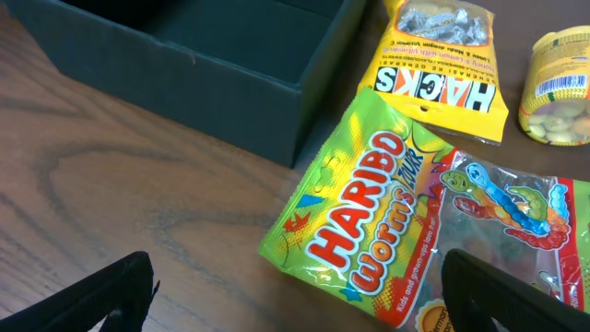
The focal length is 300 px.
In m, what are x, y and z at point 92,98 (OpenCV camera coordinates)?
(-0.157, -0.052, 0.234)

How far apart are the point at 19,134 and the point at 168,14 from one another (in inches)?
6.49

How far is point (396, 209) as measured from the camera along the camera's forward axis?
179mm

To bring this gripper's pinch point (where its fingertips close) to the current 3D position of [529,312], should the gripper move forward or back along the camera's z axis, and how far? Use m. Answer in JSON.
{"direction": "back", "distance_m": 0.033}

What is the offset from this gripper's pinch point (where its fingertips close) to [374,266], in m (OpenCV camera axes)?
(0.045, 0.020, 0.067)

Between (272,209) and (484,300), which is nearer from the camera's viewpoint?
(484,300)

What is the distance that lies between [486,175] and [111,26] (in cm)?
25.2

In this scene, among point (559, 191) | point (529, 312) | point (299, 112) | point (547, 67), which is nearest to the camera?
point (529, 312)

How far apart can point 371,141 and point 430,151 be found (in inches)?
1.80

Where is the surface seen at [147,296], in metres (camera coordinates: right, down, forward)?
(-0.046, 0.041, 0.093)

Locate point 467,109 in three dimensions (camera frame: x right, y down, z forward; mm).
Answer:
(135, -43, 229)

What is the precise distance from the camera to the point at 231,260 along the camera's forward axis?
181 millimetres

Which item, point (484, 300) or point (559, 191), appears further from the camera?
point (559, 191)

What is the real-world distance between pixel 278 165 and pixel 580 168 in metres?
0.24

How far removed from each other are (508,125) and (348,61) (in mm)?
148

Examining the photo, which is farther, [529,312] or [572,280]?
[572,280]

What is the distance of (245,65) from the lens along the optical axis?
0.26 metres

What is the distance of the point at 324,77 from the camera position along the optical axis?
20.2 centimetres

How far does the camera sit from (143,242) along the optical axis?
0.18 meters

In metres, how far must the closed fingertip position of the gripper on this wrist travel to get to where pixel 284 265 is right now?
0.07

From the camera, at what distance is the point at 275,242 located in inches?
6.65

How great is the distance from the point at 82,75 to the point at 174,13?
0.11 meters

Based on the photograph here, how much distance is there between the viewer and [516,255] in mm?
174

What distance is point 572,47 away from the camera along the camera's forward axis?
22.1cm

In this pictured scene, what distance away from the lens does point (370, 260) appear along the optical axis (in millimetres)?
163

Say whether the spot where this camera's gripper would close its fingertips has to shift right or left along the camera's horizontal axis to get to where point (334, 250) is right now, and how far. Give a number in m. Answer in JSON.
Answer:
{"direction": "right", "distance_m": 0.023}

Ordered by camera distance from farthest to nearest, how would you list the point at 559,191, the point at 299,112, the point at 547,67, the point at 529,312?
1. the point at 547,67
2. the point at 559,191
3. the point at 299,112
4. the point at 529,312
